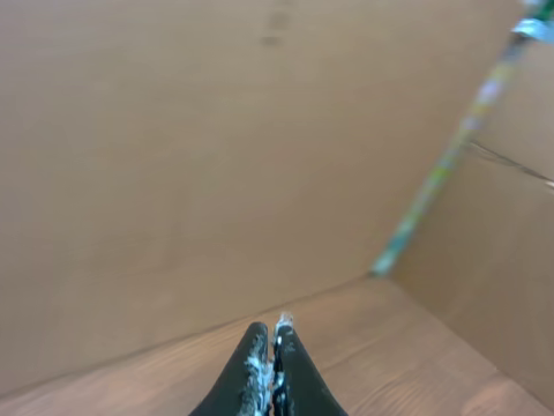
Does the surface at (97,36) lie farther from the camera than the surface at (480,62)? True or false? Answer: False.
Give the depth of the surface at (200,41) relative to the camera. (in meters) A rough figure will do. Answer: About 0.40 metres.
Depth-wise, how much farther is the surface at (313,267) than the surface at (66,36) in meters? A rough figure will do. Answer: About 0.52 metres.
